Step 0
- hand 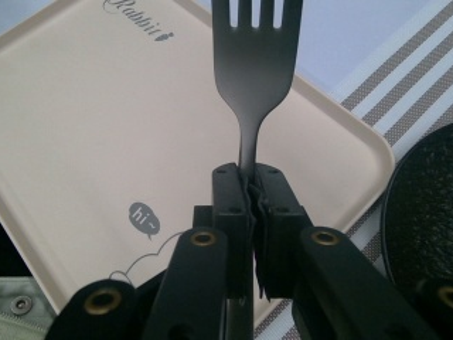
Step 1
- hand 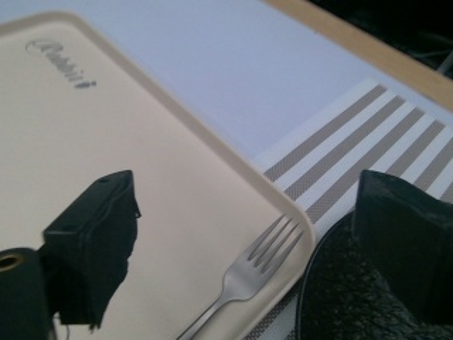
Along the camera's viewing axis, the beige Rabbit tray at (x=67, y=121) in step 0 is 28.5 cm out.
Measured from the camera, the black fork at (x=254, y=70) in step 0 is 10.2 cm away.
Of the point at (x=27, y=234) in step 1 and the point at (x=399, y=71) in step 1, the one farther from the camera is the point at (x=399, y=71) in step 1.
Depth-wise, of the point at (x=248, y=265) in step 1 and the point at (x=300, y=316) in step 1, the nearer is the point at (x=300, y=316) in step 1.
